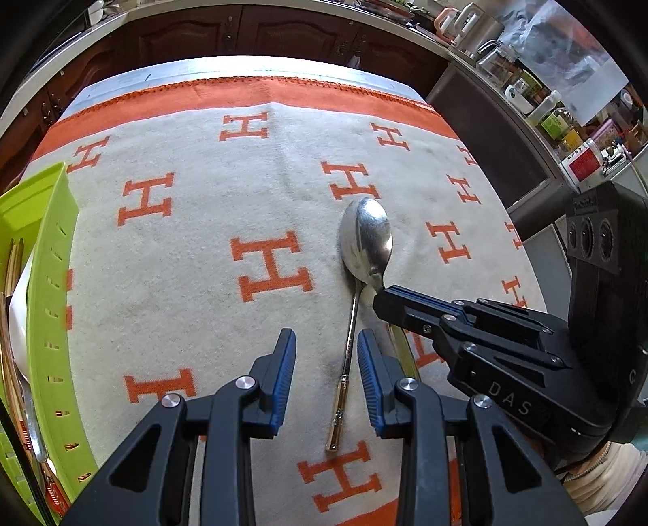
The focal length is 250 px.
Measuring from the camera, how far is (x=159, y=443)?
0.05 metres

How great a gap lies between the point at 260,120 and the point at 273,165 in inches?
2.73

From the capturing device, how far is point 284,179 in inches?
7.47

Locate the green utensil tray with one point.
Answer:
[48, 283]

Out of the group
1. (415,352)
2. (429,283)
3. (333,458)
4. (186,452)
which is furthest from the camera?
(429,283)

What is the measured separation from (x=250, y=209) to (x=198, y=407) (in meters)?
0.14

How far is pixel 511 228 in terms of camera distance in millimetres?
288

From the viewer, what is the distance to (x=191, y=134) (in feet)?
0.60

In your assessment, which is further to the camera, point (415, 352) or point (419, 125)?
point (419, 125)

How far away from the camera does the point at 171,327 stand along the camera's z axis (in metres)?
0.13

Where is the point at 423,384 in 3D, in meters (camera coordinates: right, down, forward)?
(0.035, 0.039, 0.076)

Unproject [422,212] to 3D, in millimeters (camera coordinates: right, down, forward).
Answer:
(98, -62, 226)

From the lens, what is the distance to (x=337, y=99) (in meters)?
0.27

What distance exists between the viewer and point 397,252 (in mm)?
196

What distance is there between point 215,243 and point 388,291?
114 mm

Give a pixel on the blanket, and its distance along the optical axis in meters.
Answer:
(203, 243), 0.151 meters

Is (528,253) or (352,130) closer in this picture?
(352,130)

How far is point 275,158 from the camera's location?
197mm

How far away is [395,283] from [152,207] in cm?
19.2
